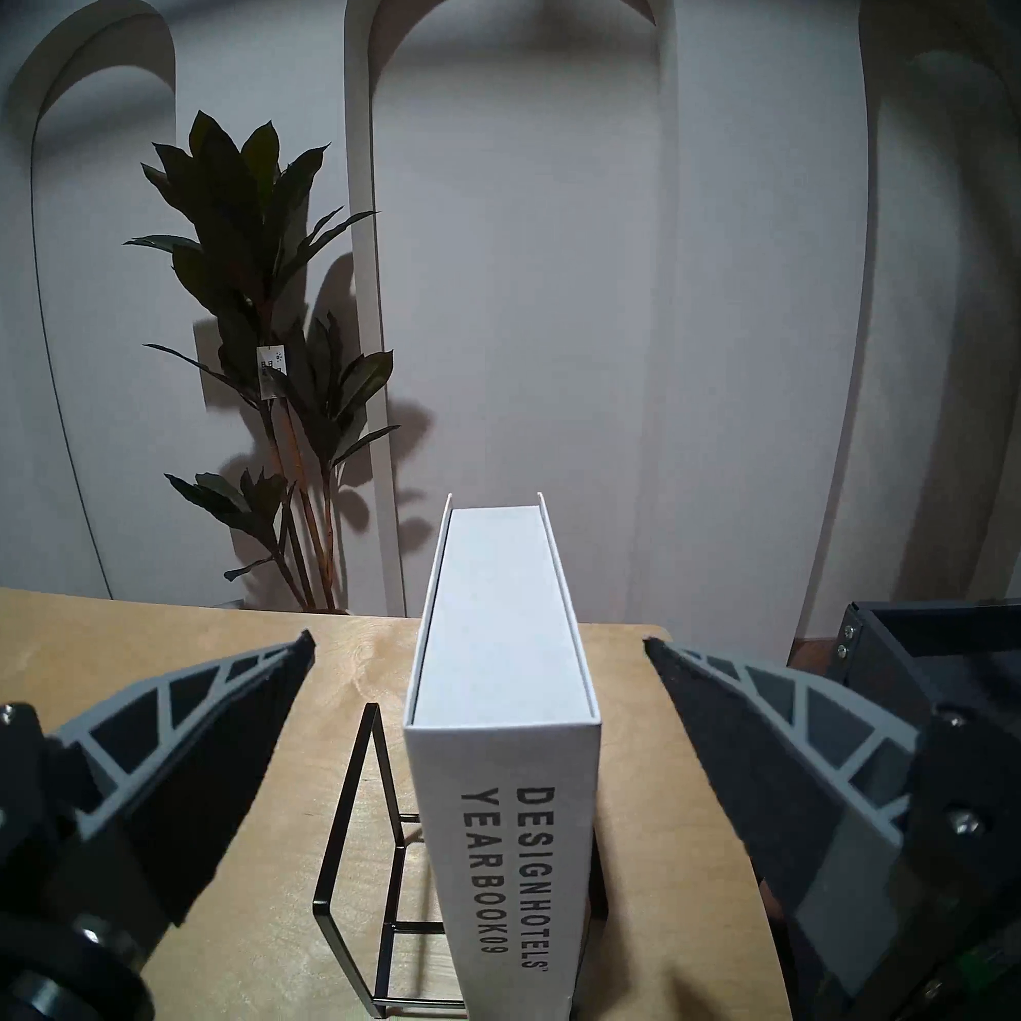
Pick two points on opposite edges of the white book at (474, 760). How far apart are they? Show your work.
Actual size ≈ 4.5 cm
Edge pixels: (408, 760), (599, 760)
Size in pixels = 599 - 408 = 191 px
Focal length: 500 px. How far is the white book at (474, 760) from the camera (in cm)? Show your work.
Depth = focal length * actual size / size in pixels = 500 * 4.5 / 191 = 11.8 cm
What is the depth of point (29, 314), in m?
1.469
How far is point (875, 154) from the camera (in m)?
1.139
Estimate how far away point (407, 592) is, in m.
1.793
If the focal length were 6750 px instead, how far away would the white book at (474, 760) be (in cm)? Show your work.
Depth = focal length * actual size / size in pixels = 6750 * 4.5 / 191 = 159.0 cm
